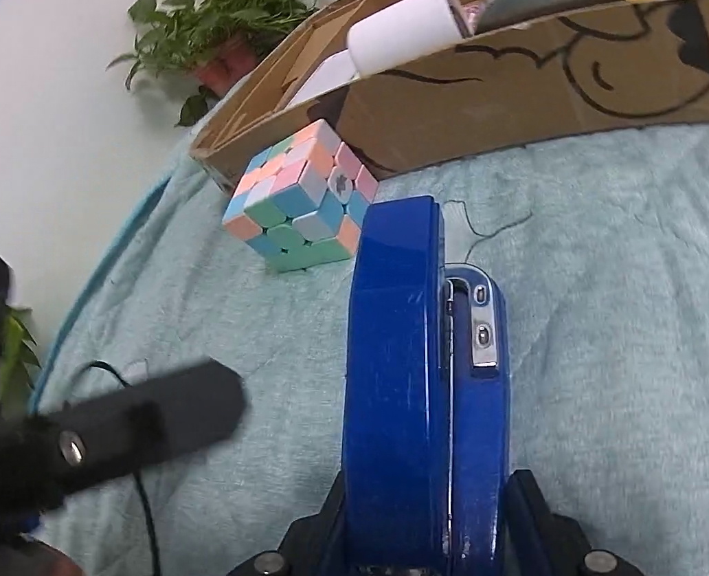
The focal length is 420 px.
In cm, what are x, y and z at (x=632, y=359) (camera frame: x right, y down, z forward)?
(9.3, 2.1, 11.8)

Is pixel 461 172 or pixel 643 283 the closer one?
pixel 643 283

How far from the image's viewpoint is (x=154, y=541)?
0.198m

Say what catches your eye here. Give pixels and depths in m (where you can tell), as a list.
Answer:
- box [567,86]: 0.169 m
- blue stapler [422,403]: 0.106 m
- potted plant [222,18]

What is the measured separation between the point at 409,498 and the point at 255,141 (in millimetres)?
231

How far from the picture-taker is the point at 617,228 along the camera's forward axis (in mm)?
145

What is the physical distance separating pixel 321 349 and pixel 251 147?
14.3 cm

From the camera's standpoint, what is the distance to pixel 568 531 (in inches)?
2.88

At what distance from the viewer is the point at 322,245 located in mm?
234

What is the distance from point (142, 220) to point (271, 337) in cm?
38.0

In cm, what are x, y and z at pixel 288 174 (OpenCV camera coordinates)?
(-3.5, -5.8, 20.8)

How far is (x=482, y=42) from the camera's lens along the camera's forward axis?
16.6 centimetres

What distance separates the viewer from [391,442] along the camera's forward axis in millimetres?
104

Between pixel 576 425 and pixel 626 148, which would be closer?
pixel 576 425

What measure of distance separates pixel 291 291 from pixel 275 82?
9.27 inches

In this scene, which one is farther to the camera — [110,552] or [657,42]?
[110,552]

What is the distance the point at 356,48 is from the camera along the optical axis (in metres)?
0.208

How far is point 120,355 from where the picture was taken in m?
0.351
